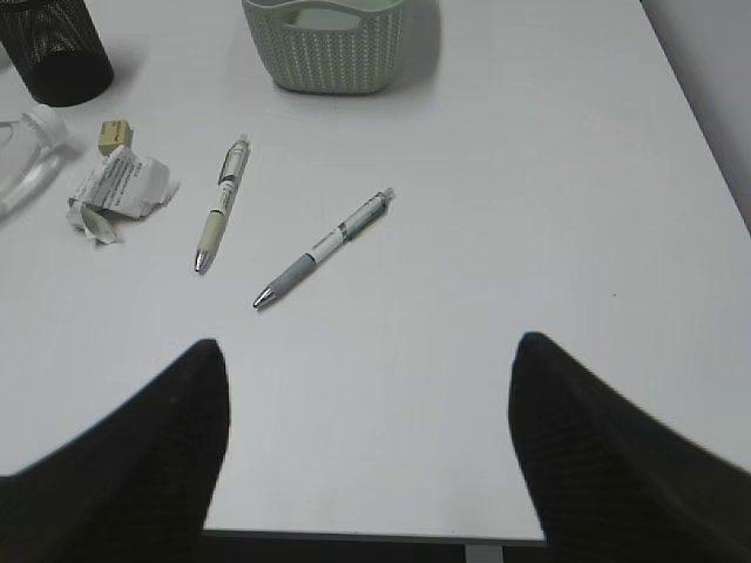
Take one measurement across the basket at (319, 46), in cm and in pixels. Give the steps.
Real span ≈ 12.9 cm
Edges: (257, 46), (406, 46)
Apparent span = 406 − 257 = 149 px
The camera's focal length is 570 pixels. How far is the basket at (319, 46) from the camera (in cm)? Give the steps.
Distance = focal length × real span ÷ apparent span = 570 × 12.9 ÷ 149 = 49.3 cm
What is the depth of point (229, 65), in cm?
56.4
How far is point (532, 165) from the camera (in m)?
0.471
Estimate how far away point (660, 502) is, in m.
0.065
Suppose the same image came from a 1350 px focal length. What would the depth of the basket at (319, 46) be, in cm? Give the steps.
Distance = focal length × real span ÷ apparent span = 1350 × 12.9 ÷ 149 = 116.9 cm
